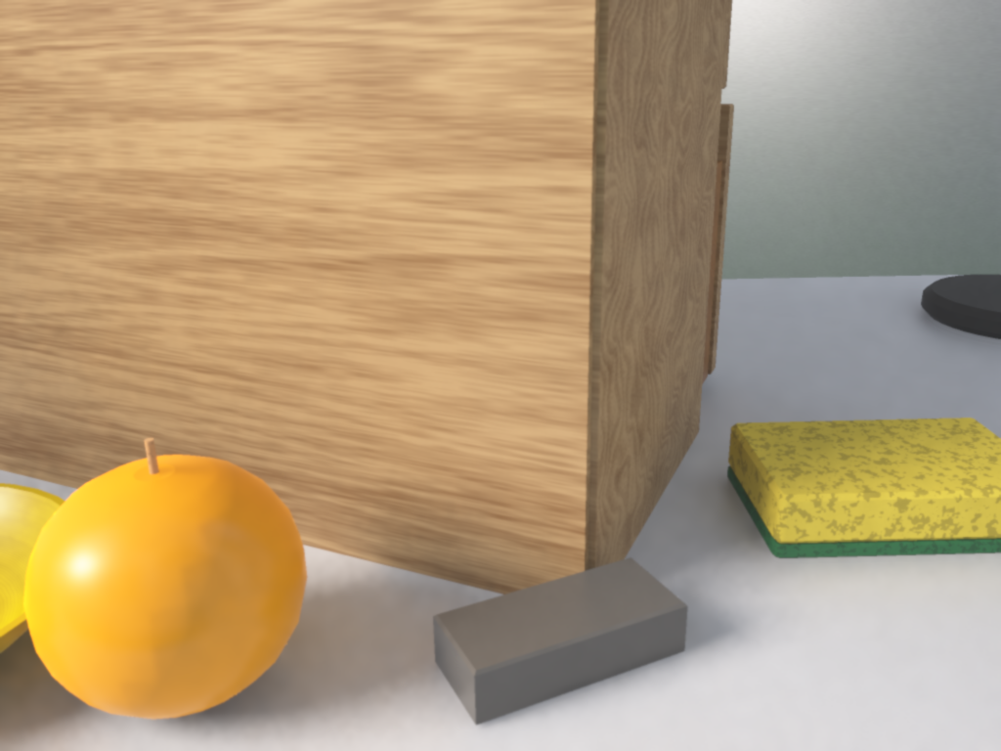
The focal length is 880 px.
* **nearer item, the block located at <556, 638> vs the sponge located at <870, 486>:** The block.
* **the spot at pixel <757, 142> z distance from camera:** 3.070 meters.
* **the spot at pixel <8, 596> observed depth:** 0.308 meters.
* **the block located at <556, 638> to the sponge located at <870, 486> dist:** 0.146 meters.
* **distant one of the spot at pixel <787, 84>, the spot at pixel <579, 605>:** The spot at pixel <787, 84>.
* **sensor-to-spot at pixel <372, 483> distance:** 0.324 meters.
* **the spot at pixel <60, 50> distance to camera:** 0.319 meters.
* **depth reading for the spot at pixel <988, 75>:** 2.744 meters.
